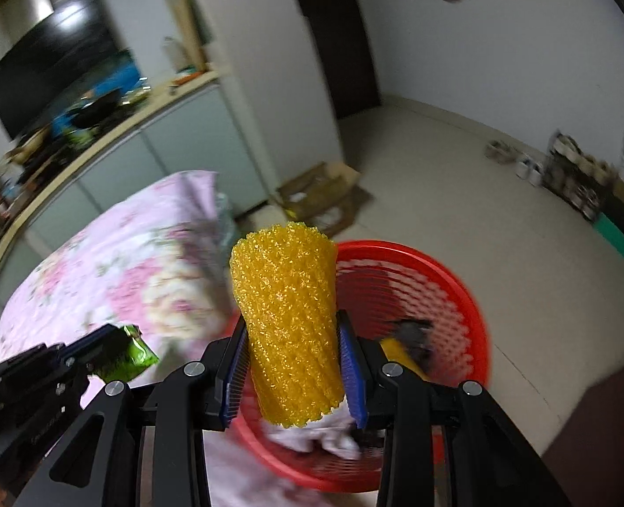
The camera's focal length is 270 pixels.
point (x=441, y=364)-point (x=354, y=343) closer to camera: point (x=354, y=343)
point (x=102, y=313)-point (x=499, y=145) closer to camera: point (x=102, y=313)
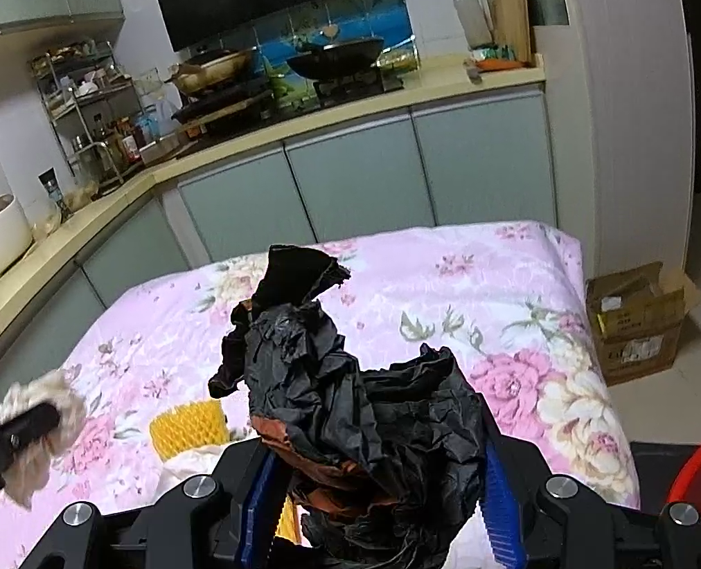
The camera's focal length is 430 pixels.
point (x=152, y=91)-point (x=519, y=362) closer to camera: point (x=519, y=362)
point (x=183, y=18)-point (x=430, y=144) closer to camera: point (x=430, y=144)
